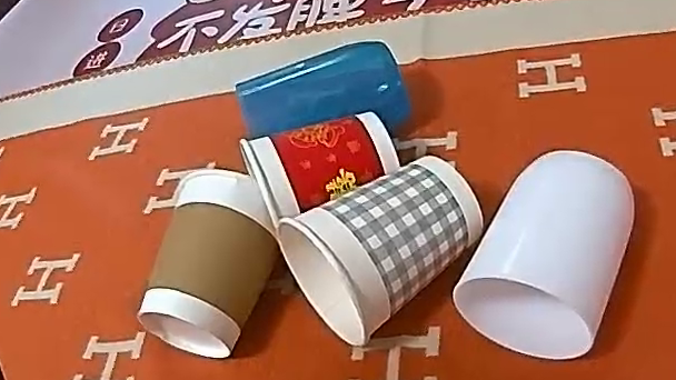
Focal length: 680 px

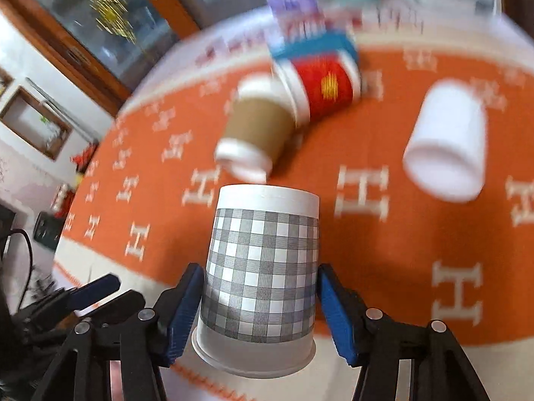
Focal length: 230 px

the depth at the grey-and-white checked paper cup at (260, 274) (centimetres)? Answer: roughly 8.4 cm
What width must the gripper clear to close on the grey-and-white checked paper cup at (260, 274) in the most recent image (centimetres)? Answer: roughly 4.9 cm
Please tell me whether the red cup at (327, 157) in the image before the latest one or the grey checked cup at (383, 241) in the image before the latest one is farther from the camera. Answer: the red cup
